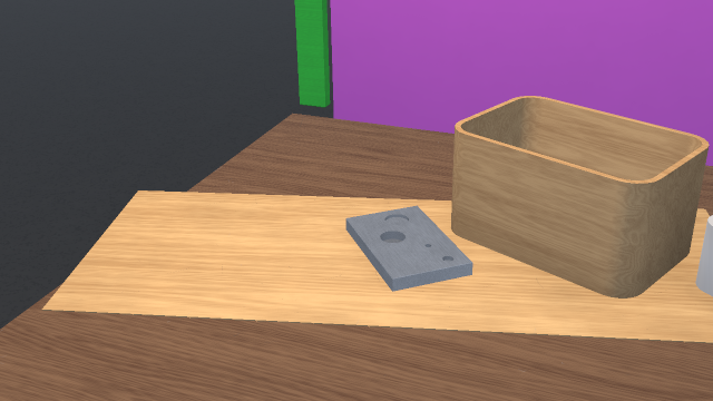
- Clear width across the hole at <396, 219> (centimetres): 2.5 centimeters
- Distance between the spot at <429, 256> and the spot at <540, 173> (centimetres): 13.3 centimeters
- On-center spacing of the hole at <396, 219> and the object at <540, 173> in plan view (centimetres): 17.6 centimeters
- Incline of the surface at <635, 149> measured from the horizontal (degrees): 90 deg
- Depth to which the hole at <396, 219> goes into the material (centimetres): 0.4 centimeters
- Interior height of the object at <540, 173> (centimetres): 10.9 centimeters
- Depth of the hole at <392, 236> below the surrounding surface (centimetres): 0.9 centimeters
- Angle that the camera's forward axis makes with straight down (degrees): 64 deg
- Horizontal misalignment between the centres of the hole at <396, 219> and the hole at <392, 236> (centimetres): 3.9 centimeters
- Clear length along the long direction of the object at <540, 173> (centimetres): 20.4 centimeters
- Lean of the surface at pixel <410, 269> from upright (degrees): 89 deg
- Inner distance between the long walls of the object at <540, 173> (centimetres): 13.5 centimeters
